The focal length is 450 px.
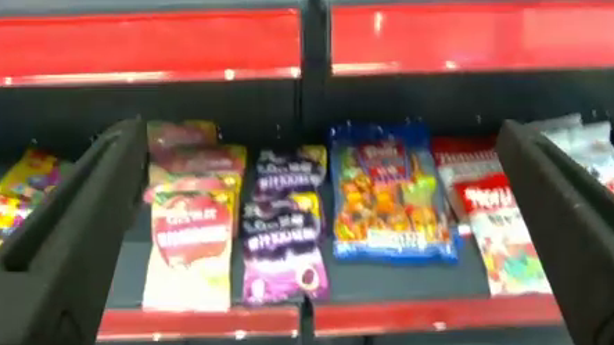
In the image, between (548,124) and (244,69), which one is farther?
(548,124)

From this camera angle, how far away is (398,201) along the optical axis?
2.061 feet

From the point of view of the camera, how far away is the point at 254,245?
59.9cm

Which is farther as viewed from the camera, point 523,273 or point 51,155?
point 51,155

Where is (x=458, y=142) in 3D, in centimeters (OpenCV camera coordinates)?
(24.3, -4.9, 73.6)

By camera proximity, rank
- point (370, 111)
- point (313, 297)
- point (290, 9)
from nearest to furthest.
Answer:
point (290, 9), point (313, 297), point (370, 111)

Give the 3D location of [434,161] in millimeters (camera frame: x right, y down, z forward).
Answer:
(191, -17, 683)

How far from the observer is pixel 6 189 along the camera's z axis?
66.2cm

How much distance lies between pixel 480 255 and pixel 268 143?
351mm

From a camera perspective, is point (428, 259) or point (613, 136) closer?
point (428, 259)

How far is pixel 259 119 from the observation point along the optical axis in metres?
0.706

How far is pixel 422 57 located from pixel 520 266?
1.390 ft

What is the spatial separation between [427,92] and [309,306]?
36.7 cm

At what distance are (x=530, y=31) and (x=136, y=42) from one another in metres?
0.237

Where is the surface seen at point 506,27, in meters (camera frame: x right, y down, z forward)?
(0.120, -0.087, 0.272)

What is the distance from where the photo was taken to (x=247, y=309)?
57.0 centimetres

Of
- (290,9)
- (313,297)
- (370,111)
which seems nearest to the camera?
(290,9)

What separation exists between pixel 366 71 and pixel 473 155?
48.0 cm

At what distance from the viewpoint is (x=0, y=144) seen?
718 millimetres

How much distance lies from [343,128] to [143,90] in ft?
1.017

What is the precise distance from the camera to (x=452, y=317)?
23.21 inches

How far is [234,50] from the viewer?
0.882 ft

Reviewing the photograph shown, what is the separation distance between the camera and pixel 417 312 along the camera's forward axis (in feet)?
1.912
